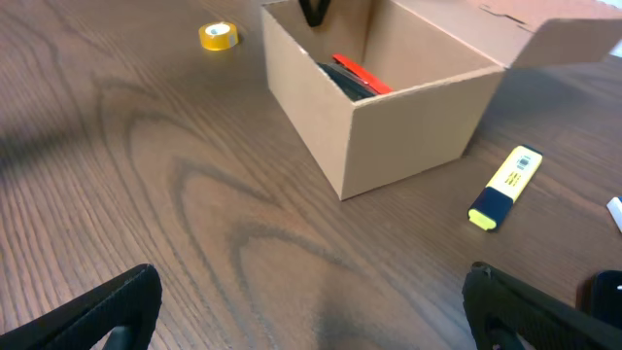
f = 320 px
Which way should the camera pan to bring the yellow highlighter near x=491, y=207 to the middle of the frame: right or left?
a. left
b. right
b.
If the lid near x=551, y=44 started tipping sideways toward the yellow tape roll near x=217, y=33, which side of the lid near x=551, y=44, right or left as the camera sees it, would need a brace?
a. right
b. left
b.
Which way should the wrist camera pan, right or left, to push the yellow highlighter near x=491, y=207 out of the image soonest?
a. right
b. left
b.
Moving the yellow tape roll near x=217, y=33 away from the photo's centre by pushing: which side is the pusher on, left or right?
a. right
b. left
a.
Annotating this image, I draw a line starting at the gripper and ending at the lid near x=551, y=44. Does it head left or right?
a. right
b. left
a.
